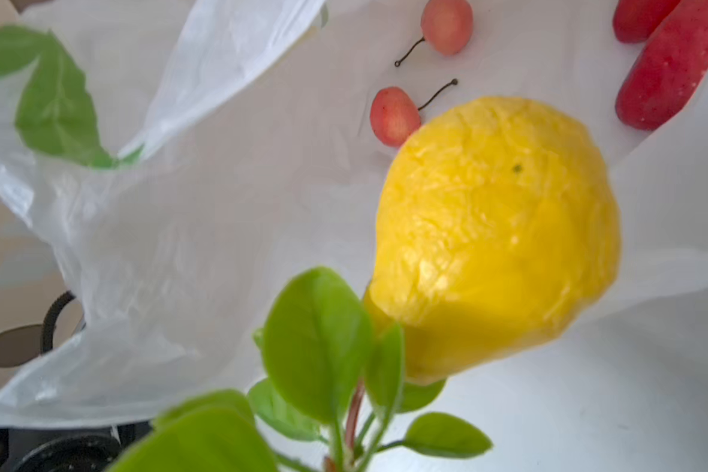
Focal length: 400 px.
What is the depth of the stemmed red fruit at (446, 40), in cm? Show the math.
Physical size ≈ 3.5 cm
Opposite edges: (421, 27), (462, 49)
Size in pixels = √((462 − 421)² + (49 − 27)²) = 47 px
Distance = focal length × physical size ÷ size in pixels = 400 × 3.5 ÷ 47 = 29.8 cm
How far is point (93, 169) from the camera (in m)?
0.12
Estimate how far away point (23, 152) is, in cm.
11.1
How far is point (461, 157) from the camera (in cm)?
9.0
